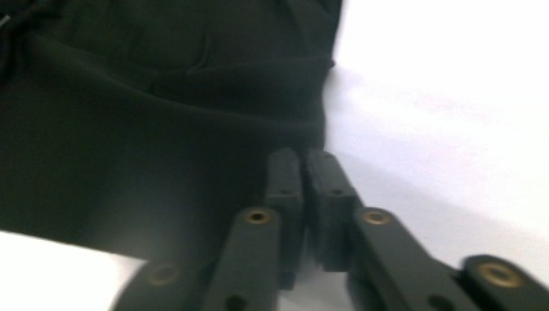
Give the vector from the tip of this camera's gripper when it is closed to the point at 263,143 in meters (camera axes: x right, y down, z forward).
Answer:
(-0.014, -0.012, 0.015)

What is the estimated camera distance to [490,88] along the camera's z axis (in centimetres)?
14.5

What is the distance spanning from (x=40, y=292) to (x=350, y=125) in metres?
0.155

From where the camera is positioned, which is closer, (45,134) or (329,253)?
(329,253)

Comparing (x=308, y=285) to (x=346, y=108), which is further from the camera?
(x=346, y=108)

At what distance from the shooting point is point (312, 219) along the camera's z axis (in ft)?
0.263

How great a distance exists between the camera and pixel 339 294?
11.3cm

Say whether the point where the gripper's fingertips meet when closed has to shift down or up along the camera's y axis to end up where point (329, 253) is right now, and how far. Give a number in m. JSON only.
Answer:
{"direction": "down", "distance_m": 0.020}

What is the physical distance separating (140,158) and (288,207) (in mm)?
89

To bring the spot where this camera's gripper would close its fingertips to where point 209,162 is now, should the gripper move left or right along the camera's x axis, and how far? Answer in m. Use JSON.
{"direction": "left", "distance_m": 0.038}

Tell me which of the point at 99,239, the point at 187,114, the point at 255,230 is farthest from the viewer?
the point at 187,114

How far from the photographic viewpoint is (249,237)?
0.063m

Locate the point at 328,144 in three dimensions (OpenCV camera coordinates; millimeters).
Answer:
(25, -5, 130)

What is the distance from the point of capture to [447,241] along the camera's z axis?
4.62 inches

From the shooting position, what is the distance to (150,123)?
0.141 meters

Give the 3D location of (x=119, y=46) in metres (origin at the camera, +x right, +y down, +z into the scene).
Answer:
(-0.094, -0.066, 0.170)

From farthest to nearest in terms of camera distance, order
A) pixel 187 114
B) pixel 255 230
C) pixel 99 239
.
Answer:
pixel 187 114 → pixel 99 239 → pixel 255 230

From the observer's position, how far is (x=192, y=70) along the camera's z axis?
0.159 m

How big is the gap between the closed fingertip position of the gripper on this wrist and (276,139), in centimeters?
2.2

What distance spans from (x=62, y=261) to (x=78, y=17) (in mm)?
153

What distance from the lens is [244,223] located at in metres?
0.067

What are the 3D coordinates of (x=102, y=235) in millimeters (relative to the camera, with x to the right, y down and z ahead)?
(-67, 31, 110)

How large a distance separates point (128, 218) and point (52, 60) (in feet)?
0.389

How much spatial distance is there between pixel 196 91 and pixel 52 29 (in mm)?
109

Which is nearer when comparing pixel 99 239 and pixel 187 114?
pixel 99 239

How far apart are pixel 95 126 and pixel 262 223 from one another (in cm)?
12.3

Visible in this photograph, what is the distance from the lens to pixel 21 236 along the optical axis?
0.112 metres
